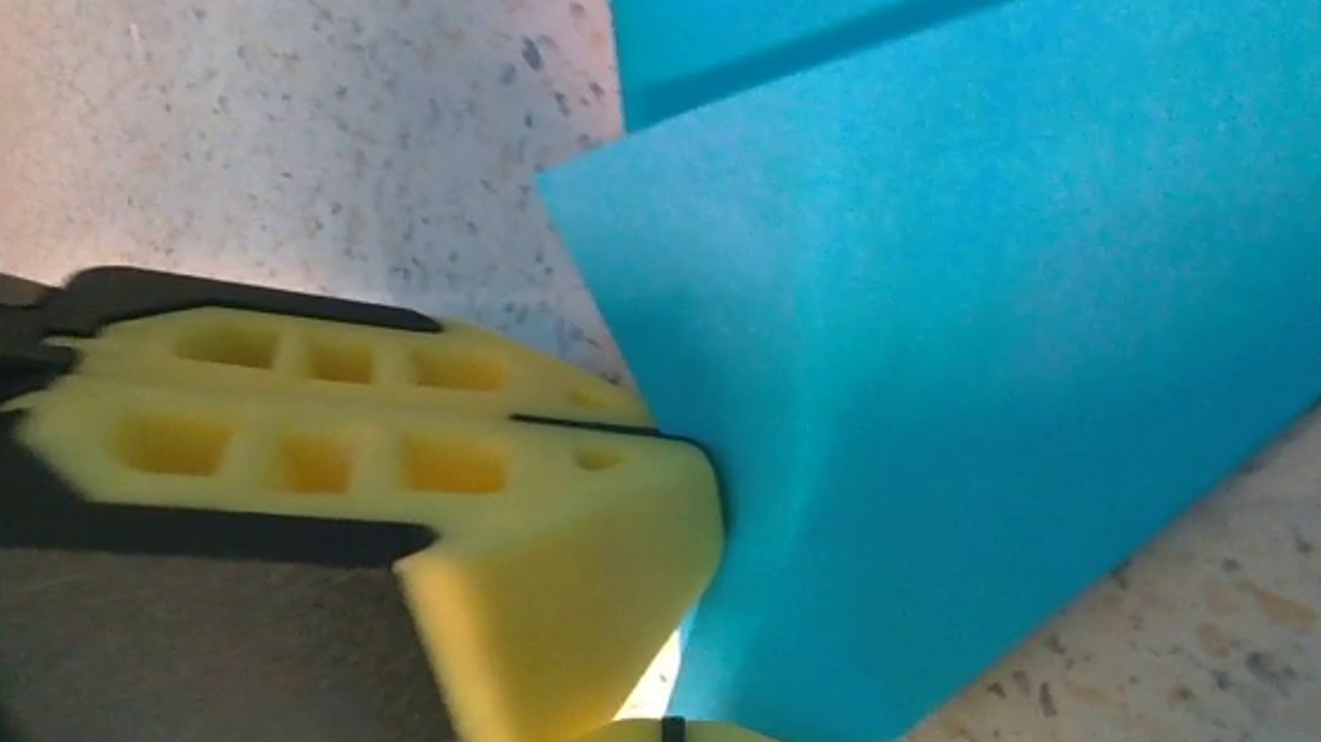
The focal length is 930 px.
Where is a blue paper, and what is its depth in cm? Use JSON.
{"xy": [973, 288], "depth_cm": 7.4}
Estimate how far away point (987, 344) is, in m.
0.074
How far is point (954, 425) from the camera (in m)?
0.078
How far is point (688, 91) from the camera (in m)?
0.097
